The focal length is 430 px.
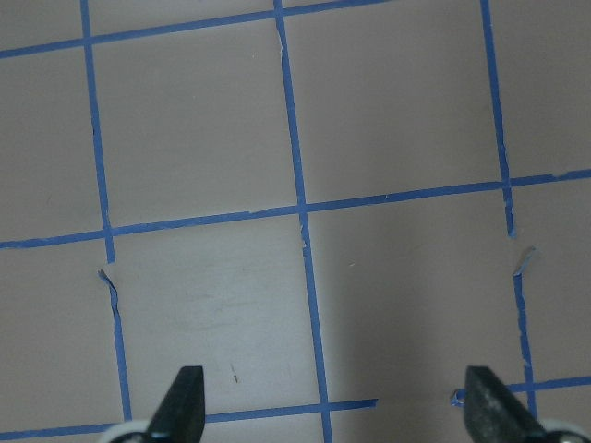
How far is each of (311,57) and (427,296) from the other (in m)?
0.32

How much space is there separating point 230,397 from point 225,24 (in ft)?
1.48

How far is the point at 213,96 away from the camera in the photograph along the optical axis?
1.696ft

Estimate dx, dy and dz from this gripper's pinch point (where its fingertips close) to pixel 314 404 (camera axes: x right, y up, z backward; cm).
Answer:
(0.7, -15.8, -34.9)

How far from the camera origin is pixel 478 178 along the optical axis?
1.642 feet

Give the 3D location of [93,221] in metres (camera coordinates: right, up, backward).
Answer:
(-0.250, 0.002, -0.524)

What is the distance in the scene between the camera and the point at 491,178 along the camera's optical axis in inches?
19.67

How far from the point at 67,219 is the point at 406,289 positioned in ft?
1.38

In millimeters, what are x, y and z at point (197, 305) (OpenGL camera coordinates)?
(-122, -100, -517)

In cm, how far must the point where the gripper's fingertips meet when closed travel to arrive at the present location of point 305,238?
35.3

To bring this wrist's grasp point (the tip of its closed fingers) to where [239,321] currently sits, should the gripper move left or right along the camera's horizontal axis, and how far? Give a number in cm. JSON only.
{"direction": "left", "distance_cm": 8.3}

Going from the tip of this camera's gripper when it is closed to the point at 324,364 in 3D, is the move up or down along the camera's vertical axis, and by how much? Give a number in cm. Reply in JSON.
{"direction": "down", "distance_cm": 11.0}

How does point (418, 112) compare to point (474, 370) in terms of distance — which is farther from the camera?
point (418, 112)

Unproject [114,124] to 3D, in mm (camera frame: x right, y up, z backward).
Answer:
(-224, 121, -523)

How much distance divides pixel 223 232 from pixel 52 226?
0.702ft

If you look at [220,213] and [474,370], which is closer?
[474,370]

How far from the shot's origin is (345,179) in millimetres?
508

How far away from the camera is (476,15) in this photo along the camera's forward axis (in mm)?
501

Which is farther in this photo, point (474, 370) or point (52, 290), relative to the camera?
point (52, 290)

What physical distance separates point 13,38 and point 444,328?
634mm

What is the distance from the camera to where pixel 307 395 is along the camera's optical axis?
51.0 cm

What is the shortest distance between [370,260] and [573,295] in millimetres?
237

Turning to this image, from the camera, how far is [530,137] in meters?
0.50

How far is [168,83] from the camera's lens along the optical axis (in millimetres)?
520

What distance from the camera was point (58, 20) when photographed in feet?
1.73
